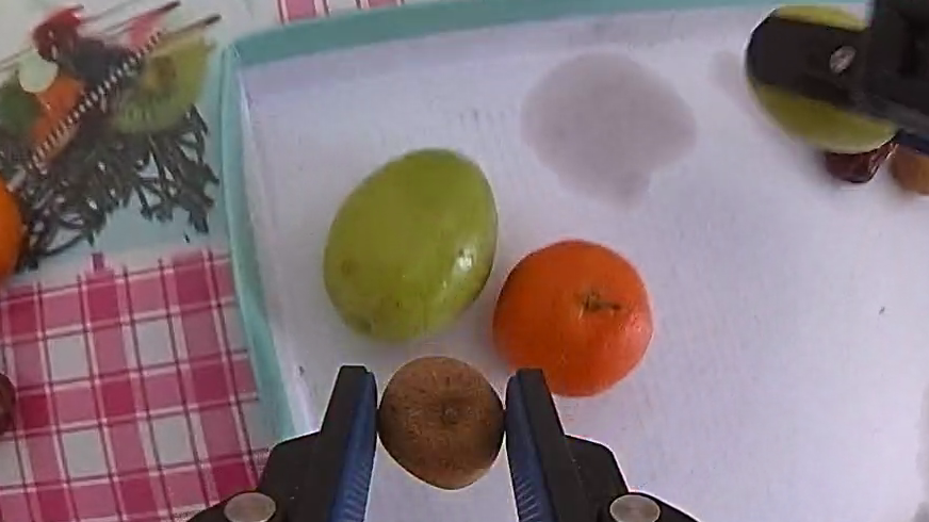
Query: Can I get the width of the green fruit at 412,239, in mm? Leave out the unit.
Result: 46
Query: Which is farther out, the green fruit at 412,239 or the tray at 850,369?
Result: tray
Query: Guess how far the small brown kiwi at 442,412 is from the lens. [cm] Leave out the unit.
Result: 11.3
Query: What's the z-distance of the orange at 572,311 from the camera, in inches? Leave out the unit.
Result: 5.8
